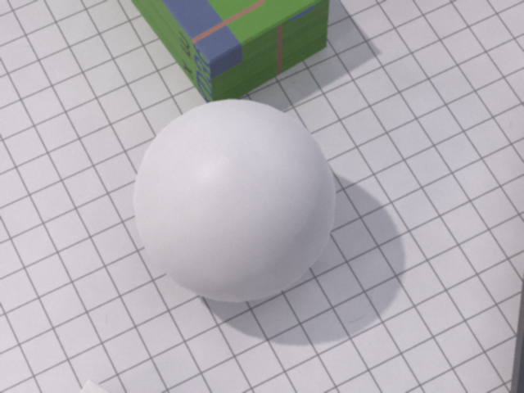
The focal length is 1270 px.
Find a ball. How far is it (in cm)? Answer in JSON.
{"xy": [234, 201], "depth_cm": 38.8}
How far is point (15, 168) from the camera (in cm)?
46.5
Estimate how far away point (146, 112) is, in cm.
47.4
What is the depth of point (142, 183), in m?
0.406
